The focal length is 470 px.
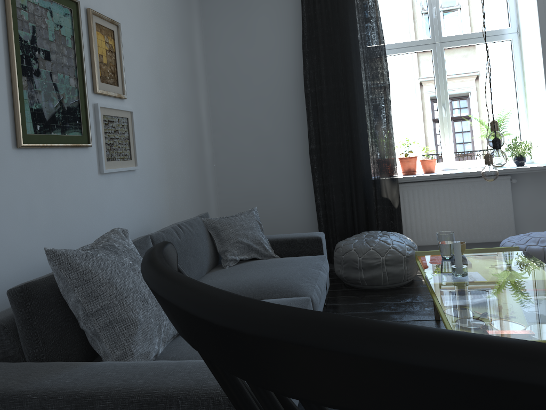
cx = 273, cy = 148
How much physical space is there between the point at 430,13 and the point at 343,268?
2809mm

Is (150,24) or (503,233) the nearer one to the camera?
(150,24)

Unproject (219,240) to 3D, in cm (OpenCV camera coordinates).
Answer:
(-36, 62, 316)

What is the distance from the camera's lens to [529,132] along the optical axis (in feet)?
15.2

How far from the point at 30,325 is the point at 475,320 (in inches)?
341

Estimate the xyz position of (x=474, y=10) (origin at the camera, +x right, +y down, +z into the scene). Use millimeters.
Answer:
(2039, -1393, 4744)

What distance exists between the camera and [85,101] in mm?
2609

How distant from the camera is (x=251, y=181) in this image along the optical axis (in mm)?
4691

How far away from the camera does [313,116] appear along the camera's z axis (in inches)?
175

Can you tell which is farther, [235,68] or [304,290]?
[235,68]

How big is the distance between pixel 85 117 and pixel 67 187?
0.42m

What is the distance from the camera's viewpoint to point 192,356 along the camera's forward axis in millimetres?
1663

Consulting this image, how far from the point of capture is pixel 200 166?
4.35 metres

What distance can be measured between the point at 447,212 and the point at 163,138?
2.65 metres

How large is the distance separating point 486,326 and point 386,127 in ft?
19.7

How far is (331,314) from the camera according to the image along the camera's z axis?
200 mm

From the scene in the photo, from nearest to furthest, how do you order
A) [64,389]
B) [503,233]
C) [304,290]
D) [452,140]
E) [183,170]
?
1. [64,389]
2. [304,290]
3. [183,170]
4. [503,233]
5. [452,140]

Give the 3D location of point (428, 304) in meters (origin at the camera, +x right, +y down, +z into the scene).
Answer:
(1.04, 1.03, 3.13)

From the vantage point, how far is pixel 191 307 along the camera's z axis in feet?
0.83

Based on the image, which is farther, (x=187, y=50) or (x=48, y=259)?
(x=187, y=50)

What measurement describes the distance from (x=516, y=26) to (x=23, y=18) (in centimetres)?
440

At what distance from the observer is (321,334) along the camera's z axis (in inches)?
7.5

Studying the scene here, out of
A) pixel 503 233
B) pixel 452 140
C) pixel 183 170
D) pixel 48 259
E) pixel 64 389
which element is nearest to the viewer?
pixel 64 389
